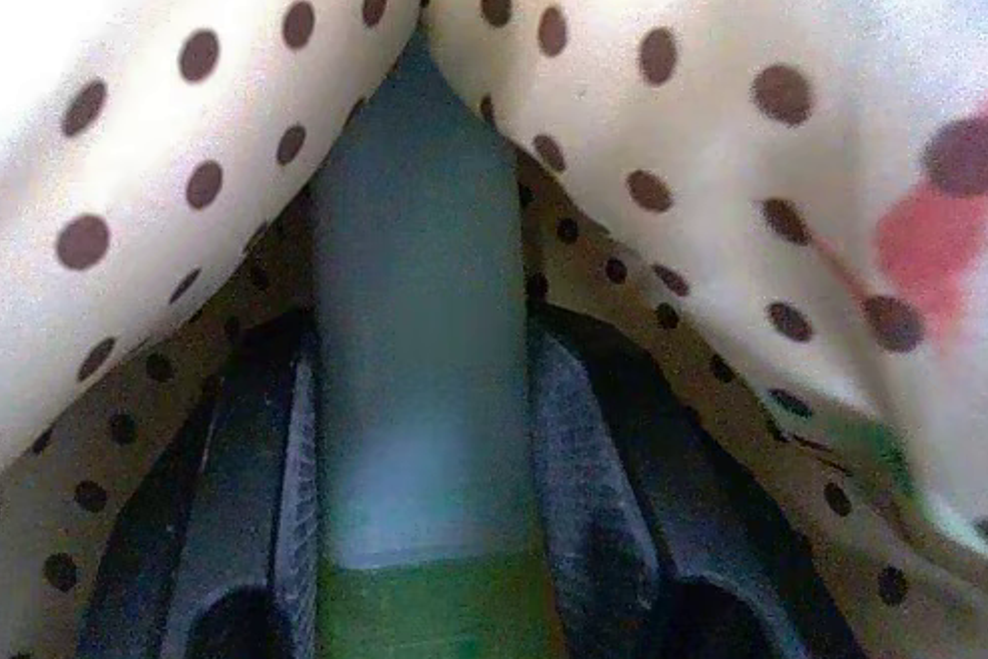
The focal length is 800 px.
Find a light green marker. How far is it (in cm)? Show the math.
Position in the image: (417, 385)
Endpoints: (319, 392), (526, 387)
Size in pixels = √((526 − 319)² + (392 − 387)²) = 207 px
Physical size ≈ 2.3 cm
Distance from the camera = focal length × physical size ÷ size in pixels = 800 × 2.3 ÷ 207 = 8.9 cm
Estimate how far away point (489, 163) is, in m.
0.086
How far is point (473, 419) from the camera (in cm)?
8.6
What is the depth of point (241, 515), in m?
0.063
